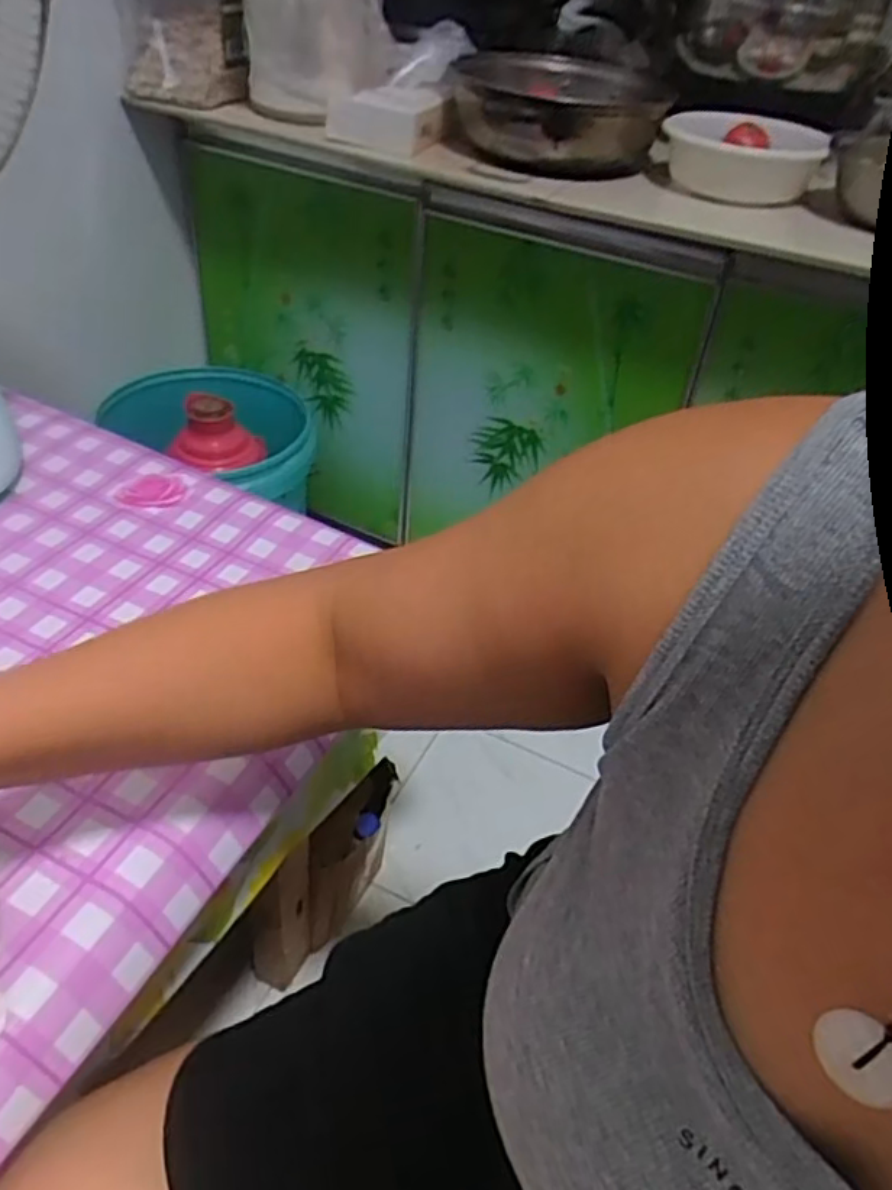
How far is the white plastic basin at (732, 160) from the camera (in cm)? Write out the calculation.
Edge pixels: (662, 132), (830, 153)
Actual size ≈ 20.6 cm
Apparent size = √((830 − 662)² + (153 − 132)²) = 169 px
Focal length ≈ 810 px
Distance = focal length × actual size / apparent size = 810 × 20.6 / 169 = 98.7 cm
